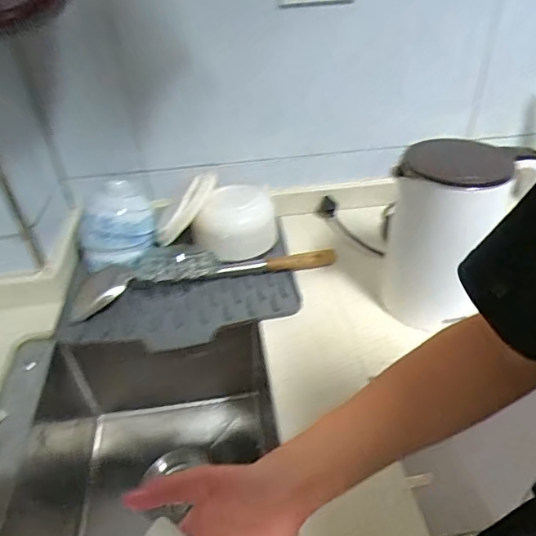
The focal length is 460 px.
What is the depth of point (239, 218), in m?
0.718
